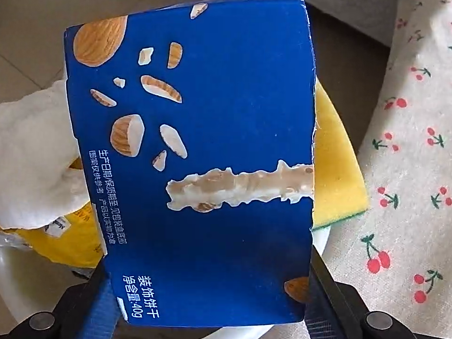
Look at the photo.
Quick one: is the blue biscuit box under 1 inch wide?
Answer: No
